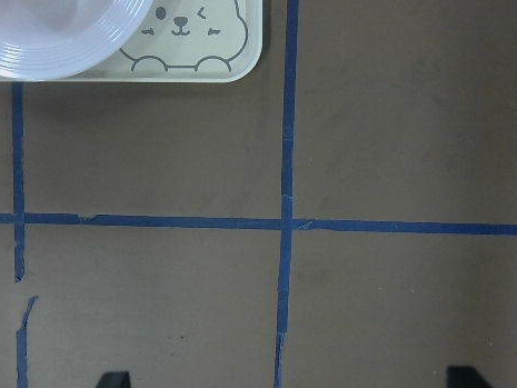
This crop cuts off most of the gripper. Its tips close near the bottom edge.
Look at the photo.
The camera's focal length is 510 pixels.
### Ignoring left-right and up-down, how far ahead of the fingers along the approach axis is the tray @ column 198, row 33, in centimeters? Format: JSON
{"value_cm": 30.8}

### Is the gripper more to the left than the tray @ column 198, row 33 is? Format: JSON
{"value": false}

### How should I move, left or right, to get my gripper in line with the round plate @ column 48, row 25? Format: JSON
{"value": "left"}

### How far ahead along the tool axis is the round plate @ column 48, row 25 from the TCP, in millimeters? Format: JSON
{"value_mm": 309}

